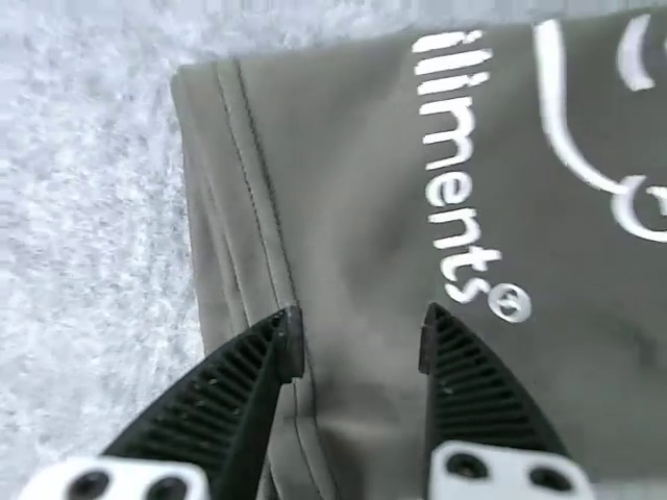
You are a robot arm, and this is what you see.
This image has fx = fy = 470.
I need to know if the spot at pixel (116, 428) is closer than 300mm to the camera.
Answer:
Yes
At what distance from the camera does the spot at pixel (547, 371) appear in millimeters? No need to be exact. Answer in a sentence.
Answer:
The spot at pixel (547, 371) appears at a camera distance of 151mm.
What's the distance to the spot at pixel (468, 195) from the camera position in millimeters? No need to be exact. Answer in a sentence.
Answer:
The distance between the lens and the spot at pixel (468, 195) is 146mm.
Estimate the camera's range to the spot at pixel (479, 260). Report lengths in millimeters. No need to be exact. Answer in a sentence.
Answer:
The spot at pixel (479, 260) lies at roughly 149mm from the camera.
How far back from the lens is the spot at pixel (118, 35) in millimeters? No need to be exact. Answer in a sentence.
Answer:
The estimated depth of the spot at pixel (118, 35) from the camera is 146mm.
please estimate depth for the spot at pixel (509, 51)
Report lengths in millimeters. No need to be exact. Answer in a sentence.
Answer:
The spot at pixel (509, 51) is at a depth of 142mm.
